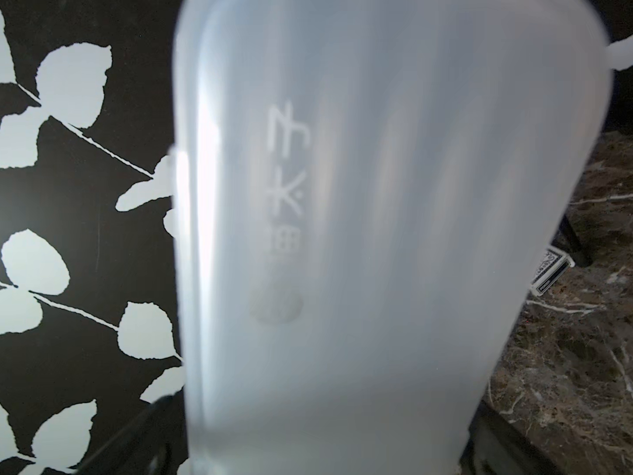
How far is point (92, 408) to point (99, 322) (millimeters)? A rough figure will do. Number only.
138

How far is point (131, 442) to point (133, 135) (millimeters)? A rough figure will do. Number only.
419

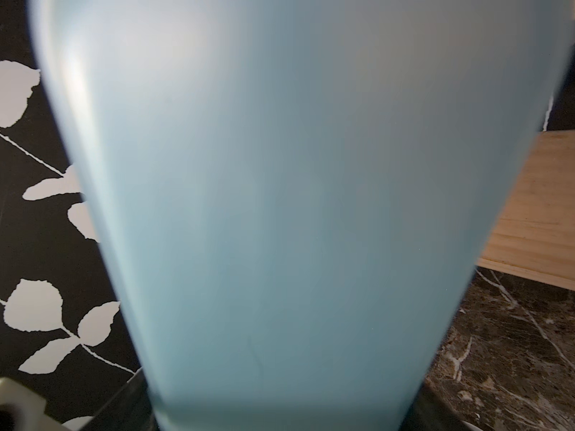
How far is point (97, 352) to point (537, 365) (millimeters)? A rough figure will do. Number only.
749

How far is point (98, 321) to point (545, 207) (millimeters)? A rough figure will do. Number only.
715

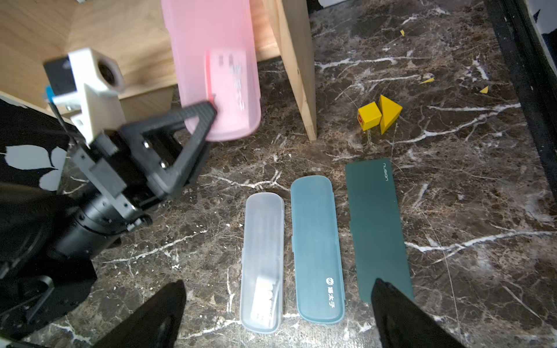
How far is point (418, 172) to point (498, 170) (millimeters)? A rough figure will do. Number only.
100

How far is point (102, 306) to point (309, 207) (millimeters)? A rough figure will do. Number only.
521

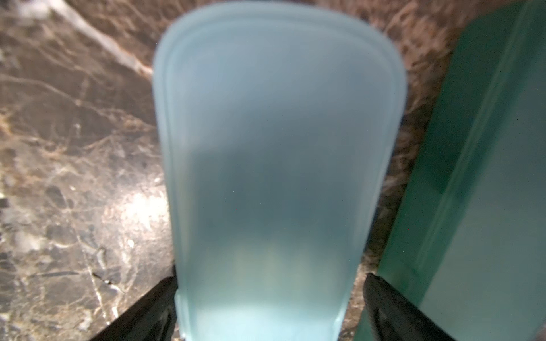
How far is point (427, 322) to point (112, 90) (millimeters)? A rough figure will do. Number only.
131

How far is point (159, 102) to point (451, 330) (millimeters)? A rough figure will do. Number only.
155

